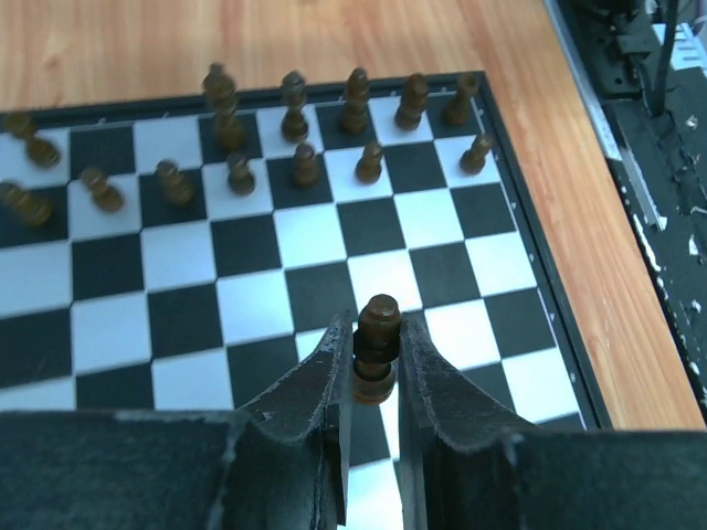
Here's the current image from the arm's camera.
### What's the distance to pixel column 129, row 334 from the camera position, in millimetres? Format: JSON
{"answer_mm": 245}

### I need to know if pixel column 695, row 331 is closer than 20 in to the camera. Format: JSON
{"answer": true}

